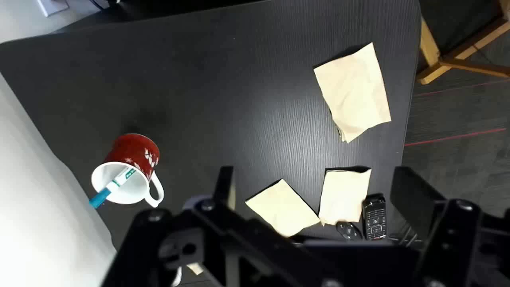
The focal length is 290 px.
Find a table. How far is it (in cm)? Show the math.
Location: (199, 99)
Opposite edges: (17, 97), (407, 117)
Apparent span = √((407 - 17)² + (117 - 97)²) = 391 px
Physical span ≈ 71.3 cm
Distance = focal length · physical span / apparent span = 290 · 71.3 / 391 = 52.9 cm
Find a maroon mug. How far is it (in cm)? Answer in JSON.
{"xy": [133, 149], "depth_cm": 51.9}
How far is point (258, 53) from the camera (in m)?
0.49
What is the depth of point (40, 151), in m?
0.66
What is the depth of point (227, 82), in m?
0.51
